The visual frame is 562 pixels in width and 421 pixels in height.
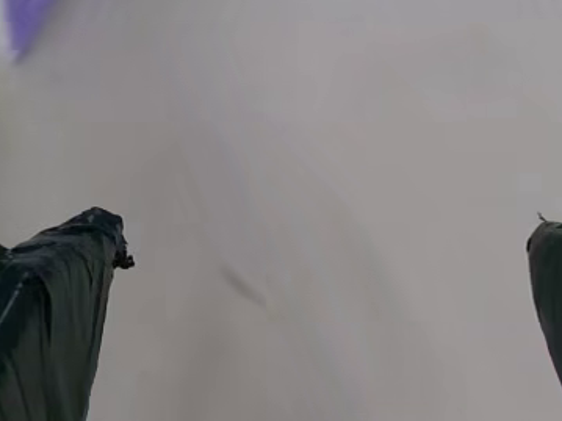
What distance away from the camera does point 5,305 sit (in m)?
0.066

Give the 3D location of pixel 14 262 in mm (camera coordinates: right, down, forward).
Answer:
(-32, 6, 73)

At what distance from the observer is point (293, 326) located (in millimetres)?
211

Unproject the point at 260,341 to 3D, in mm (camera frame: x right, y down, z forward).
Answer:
(-7, 43, 204)

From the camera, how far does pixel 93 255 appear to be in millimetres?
90

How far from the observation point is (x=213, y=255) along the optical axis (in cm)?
22.3

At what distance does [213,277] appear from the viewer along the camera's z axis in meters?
0.216

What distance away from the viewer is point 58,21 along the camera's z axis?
0.285 m

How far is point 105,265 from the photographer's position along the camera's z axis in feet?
0.313

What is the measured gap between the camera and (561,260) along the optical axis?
0.305 ft

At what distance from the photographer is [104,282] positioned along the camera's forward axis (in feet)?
0.313
